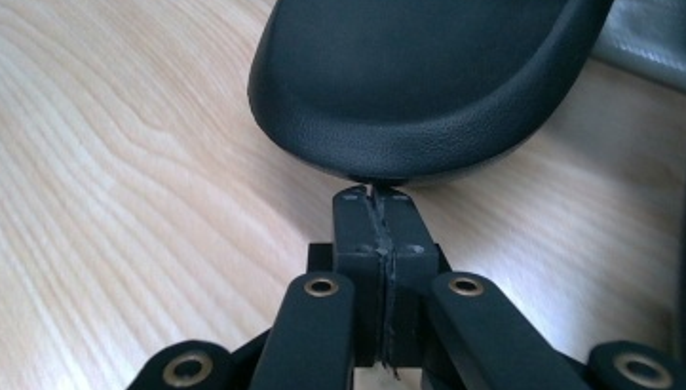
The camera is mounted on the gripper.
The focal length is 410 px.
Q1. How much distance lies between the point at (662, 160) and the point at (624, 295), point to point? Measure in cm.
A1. 4.5

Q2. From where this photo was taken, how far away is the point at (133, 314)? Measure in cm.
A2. 13.8

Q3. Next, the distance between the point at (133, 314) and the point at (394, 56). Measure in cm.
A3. 11.9

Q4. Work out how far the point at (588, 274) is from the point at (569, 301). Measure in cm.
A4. 1.0

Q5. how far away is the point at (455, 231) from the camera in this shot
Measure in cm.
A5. 12.9

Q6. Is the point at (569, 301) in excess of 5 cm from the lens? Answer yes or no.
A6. yes

